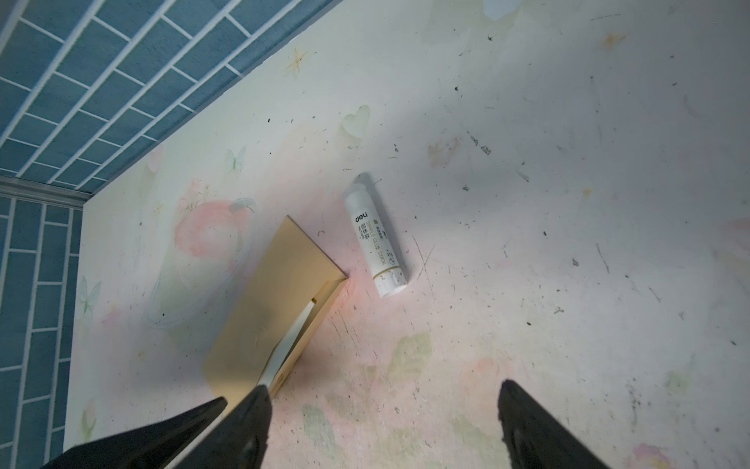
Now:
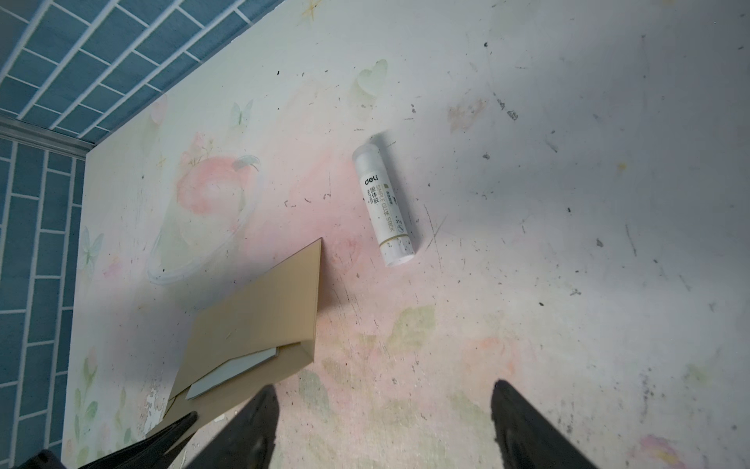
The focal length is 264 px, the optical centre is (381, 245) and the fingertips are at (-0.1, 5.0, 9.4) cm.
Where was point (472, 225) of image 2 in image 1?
[458, 253]
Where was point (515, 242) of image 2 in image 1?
[499, 267]
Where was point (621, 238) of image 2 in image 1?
[594, 256]
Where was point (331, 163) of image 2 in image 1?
[323, 202]
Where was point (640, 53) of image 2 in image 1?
[591, 91]
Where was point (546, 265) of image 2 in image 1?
[530, 287]
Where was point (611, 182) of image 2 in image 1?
[579, 206]
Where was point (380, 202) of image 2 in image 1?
[371, 237]
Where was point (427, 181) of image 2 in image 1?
[414, 214]
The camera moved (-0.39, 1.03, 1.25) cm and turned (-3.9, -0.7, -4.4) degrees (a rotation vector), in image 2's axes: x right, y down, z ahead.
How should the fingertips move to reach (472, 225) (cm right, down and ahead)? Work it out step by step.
In image 1: (458, 253)
Lens distortion: small, but non-square pixels can throw off triangulation
Estimated depth ≈ 20.1 cm
Right of the camera = (x − centre x) × depth / focal length = (472 − 381) × 20.1 / 264 = 6.9 cm
Down from the camera = (y − centre y) × depth / focal length = (225 − 245) × 20.1 / 264 = -1.5 cm
Offset = (right, down, depth) − fingertips = (6.9, -1.5, 20.1) − (-0.1, 5.0, 9.4) = (7.0, -6.5, 10.7) cm
Between the fingers? no
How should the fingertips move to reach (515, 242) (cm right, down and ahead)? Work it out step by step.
In image 1: (499, 267)
Lens distortion: small, but non-square pixels can throw off triangulation
Estimated depth ≈ 18.7 cm
Right of the camera = (x − centre x) × depth / focal length = (515 − 381) × 18.7 / 264 = 9.5 cm
Down from the camera = (y − centre y) × depth / focal length = (242 − 245) × 18.7 / 264 = -0.2 cm
Offset = (right, down, depth) − fingertips = (9.5, -0.2, 18.7) − (-0.1, 5.0, 9.4) = (9.6, -5.2, 9.3) cm
Between the fingers? no
